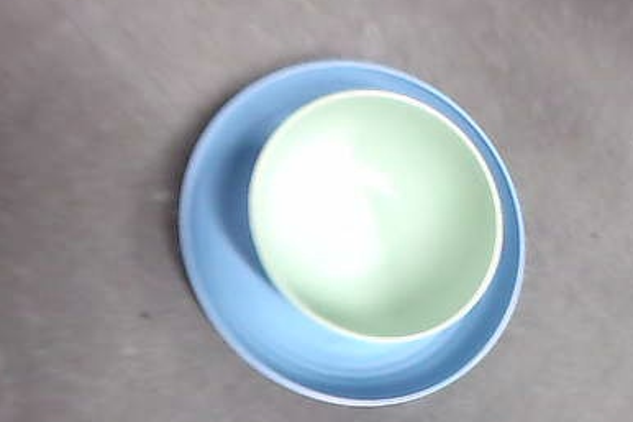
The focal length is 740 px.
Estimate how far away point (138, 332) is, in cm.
40.5
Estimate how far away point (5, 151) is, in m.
0.413
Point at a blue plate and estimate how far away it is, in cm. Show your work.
Position in the image: (322, 363)
Edge pixels: (224, 106), (478, 361)
Span in pixels = sqrt((478 - 224)**2 + (361 - 106)**2) = 360 px
Actual span ~ 20.2 cm
Distance = focal length * actual span / span in pixels = 740 * 20.2 / 360 = 41.5 cm
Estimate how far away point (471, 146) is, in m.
0.407
